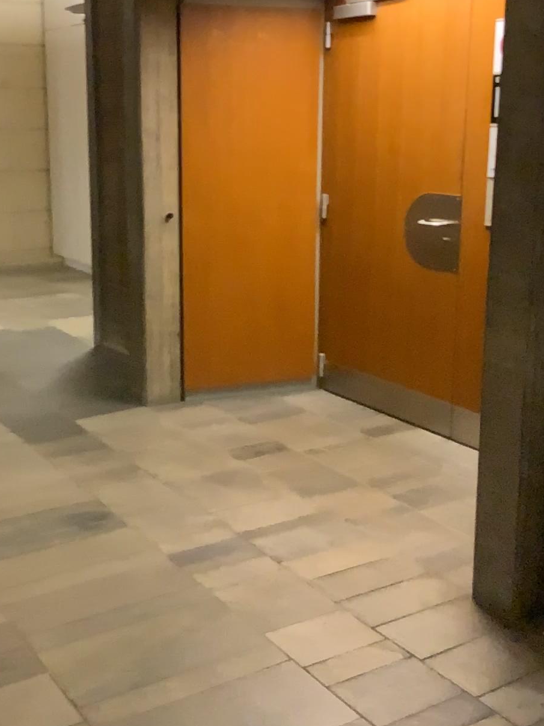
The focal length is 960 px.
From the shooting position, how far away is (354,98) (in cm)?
486

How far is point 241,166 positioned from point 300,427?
4.51 feet

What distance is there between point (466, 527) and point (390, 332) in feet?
4.84

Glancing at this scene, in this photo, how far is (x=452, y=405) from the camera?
14.9 feet

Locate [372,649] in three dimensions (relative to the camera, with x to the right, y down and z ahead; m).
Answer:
(0.28, 0.81, 2.82)

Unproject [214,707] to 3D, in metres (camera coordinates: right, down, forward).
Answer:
(-0.15, 0.87, 2.52)

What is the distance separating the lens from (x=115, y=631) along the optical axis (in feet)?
9.38

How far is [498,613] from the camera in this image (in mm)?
2991

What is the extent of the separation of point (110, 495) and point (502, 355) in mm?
1730

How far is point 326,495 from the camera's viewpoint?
3917mm

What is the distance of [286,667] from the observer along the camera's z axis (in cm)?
271

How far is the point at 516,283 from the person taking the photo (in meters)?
2.82

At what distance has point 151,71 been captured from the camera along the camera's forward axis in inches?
182

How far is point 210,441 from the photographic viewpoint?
448cm

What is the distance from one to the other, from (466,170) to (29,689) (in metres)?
2.85

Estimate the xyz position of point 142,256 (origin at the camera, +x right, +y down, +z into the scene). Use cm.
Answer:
(-67, -55, 489)
